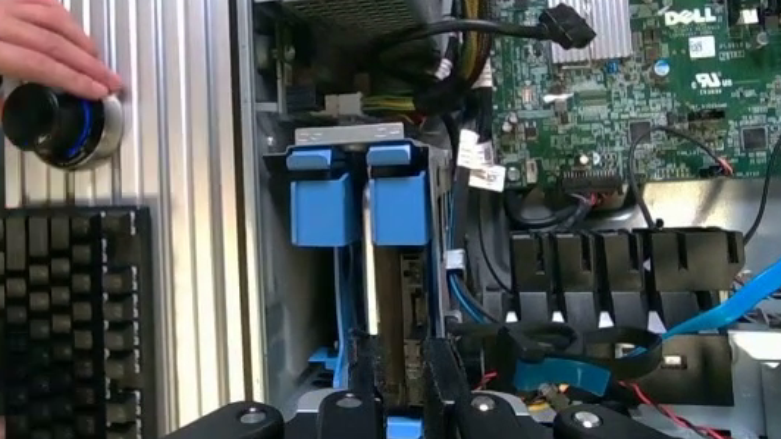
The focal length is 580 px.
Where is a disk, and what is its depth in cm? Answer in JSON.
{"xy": [369, 281], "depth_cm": 23.4}
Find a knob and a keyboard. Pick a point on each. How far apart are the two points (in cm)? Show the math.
Knob: pixel (63, 122), depth ≈ 39.7 cm
Keyboard: pixel (63, 323), depth ≈ 39.9 cm
Offset across the image ≈ 14.0 cm
Depth offset = 39.9 - 39.7 = 0.2 cm
Total distance = √(offset across the image² + depth offset²) = √(14.0² + 0.2²) = 14.0 cm
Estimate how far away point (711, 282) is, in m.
0.255
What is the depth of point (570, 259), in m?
0.269
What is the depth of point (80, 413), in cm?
39.5
